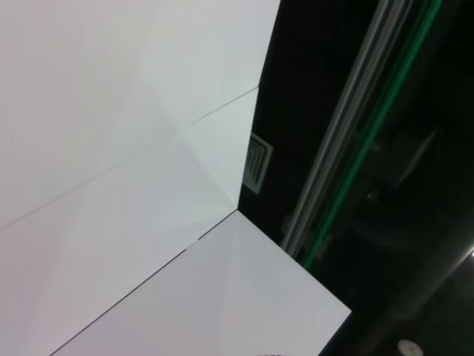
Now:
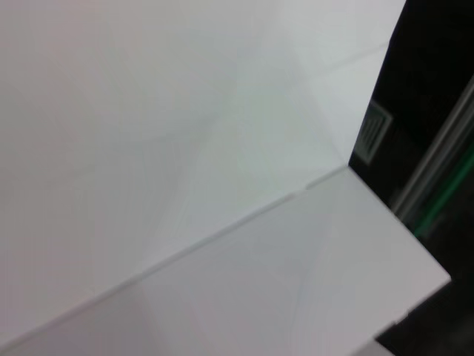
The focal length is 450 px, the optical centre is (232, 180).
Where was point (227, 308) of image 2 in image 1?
out of view
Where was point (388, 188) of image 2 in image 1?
[279, 216]
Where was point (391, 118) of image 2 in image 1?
[271, 148]
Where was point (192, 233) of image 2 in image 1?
[74, 316]
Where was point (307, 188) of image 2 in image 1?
[200, 239]
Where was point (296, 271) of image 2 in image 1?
[199, 334]
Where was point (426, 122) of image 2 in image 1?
[304, 150]
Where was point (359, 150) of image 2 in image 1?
[247, 181]
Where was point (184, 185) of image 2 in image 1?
[55, 266]
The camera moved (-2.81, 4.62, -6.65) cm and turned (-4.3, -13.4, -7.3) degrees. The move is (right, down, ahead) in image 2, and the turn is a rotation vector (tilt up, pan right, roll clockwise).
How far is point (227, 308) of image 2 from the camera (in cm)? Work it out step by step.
Same point in image 1: out of view, so can't triangulate
Depth by eye ≈ 98.9 cm
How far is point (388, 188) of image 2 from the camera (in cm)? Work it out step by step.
Same point in image 1: (279, 216)
Lens distortion: small
Corrected for the turn = (279, 216) rotated by (4.3, 13.4, 7.3) degrees = (386, 196)
Shift in y = 196 - 188 = 8 px, too small to triangulate
Depth by eye ≈ 314.6 cm
